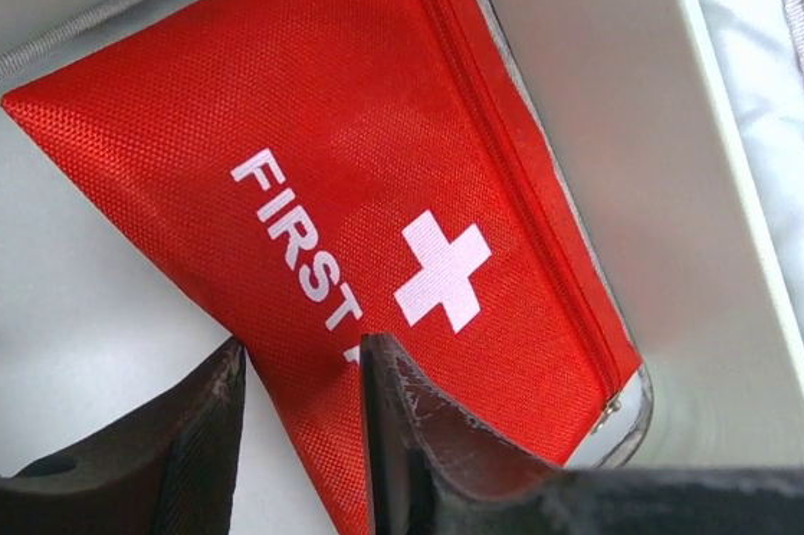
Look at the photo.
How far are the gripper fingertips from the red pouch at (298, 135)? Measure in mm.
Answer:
approx. 54 millimeters
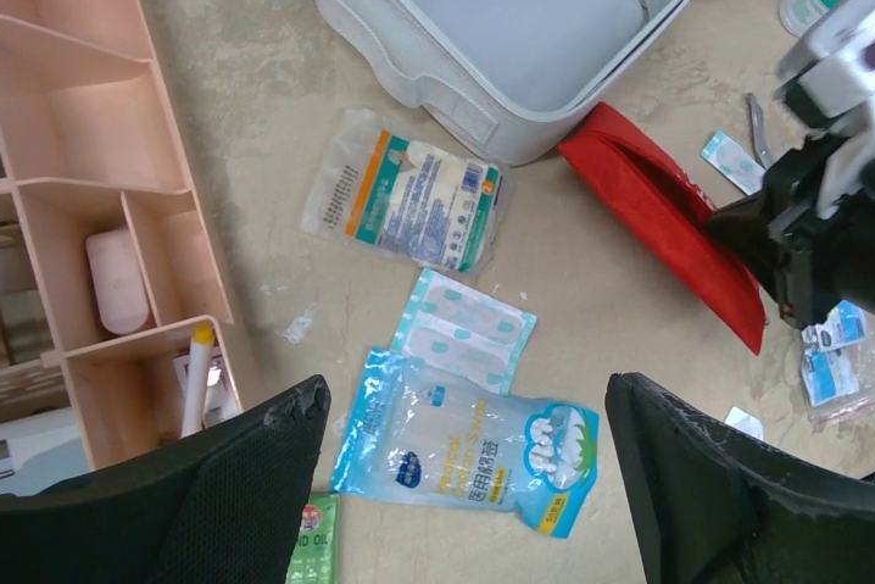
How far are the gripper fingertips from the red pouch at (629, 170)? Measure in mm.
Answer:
approx. 226 millimeters
